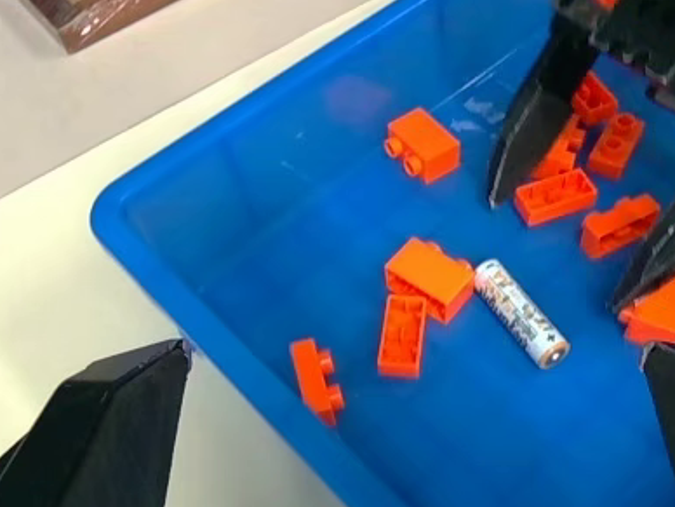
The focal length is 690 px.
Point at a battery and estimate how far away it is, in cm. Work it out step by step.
Pixel: (496, 288)
Opposite edges: (480, 264), (559, 361)
Apparent size = √((559 - 480)² + (361 - 264)²) = 125 px
Physical size ≈ 4.6 cm
Depth = focal length · physical size / apparent size = 690 · 4.6 / 125 = 25.4 cm
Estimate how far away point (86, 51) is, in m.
0.38
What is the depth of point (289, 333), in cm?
26.2
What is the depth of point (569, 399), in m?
0.24
